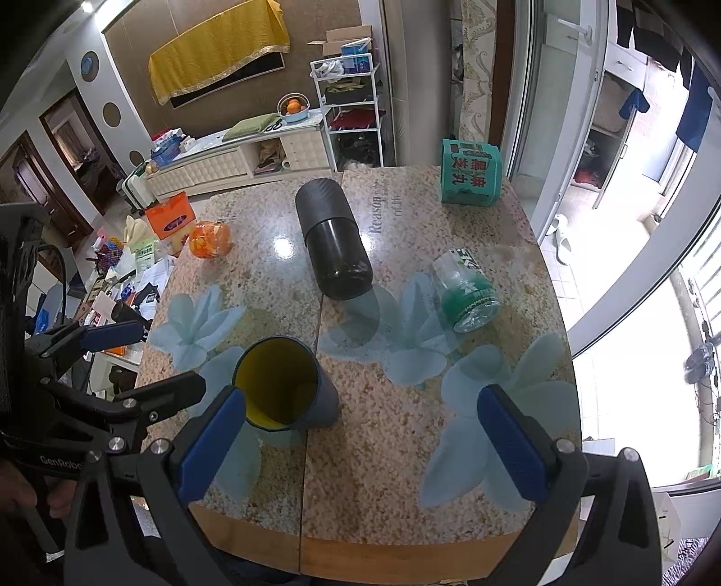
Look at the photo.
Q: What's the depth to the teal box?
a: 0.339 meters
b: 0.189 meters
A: a: 0.339 meters
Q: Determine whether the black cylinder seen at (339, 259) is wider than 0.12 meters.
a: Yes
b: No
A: b: No
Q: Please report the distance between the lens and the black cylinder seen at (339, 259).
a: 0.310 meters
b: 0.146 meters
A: a: 0.310 meters
